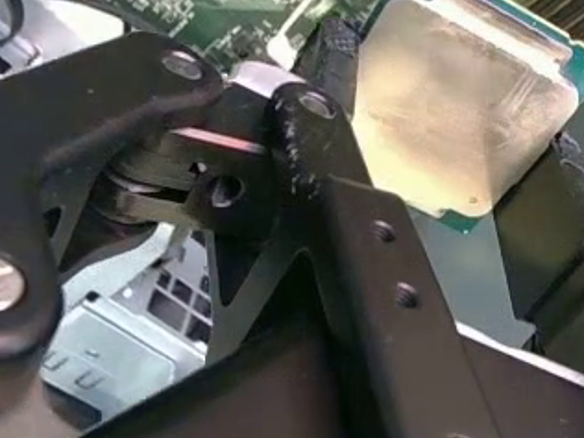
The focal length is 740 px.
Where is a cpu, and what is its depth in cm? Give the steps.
Pixel: (462, 98)
Edge pixels: (358, 43), (542, 150)
Span in pixels = √((542 − 358)² + (150 − 43)²) = 213 px
Real span ≈ 4.2 cm
Depth = focal length × real span ÷ span in pixels = 740 × 4.2 ÷ 213 = 14.6 cm
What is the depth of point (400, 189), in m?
0.153
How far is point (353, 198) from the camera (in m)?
0.089
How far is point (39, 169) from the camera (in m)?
0.074
